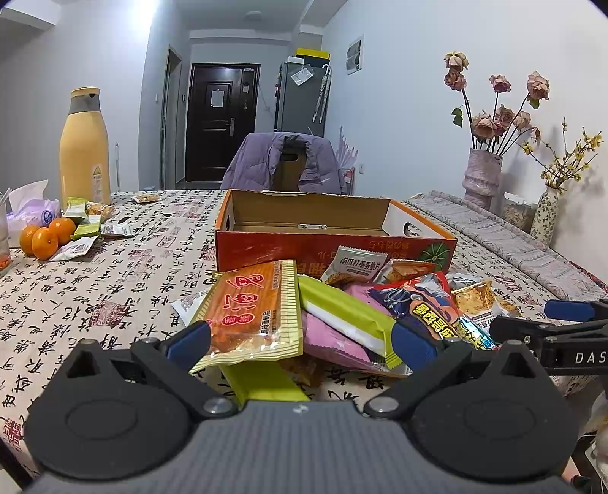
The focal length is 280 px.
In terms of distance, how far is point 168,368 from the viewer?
0.237 ft

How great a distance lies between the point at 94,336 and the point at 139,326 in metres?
0.05

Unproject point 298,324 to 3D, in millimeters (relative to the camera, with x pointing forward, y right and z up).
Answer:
(193, -2, -49)

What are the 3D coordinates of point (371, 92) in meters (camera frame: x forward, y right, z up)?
(1.860, 0.532, 1.223)

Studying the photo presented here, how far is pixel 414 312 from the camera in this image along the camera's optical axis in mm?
242

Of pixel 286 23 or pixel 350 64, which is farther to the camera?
pixel 286 23

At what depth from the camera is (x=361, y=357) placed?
19.3cm

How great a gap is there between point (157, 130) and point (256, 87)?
213.0 centimetres

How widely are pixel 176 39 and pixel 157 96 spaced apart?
1066 mm

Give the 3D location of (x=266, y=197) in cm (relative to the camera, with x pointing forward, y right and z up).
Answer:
(52.1, -6.5, 10.5)

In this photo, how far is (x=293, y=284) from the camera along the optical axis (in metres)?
0.25

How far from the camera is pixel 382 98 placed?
172.8 centimetres

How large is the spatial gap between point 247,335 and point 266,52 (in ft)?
16.72

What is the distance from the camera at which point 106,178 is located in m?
0.57

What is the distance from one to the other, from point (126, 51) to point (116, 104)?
56.9 cm

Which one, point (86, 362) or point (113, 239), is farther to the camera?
point (113, 239)

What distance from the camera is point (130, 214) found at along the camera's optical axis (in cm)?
55.2

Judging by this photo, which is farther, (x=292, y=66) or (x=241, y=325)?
(x=292, y=66)

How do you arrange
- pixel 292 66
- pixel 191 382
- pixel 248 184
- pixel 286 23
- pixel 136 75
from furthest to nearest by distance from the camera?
1. pixel 286 23
2. pixel 292 66
3. pixel 136 75
4. pixel 248 184
5. pixel 191 382

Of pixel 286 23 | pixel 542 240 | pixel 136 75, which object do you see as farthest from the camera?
pixel 286 23

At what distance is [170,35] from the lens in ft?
8.01

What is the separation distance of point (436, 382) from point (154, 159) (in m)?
3.57

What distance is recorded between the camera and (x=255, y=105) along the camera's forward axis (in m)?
4.34
